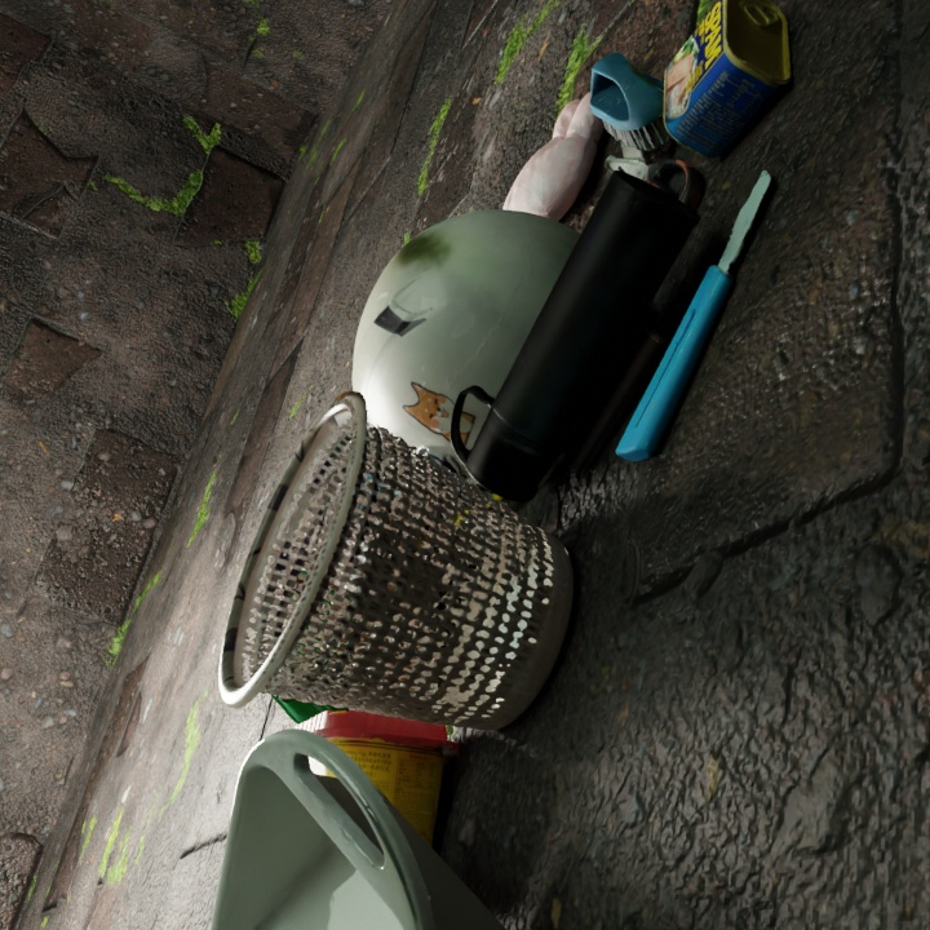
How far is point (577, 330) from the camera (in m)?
0.82
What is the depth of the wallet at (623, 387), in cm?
89.0
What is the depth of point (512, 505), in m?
0.97
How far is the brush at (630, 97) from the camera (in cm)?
100.7
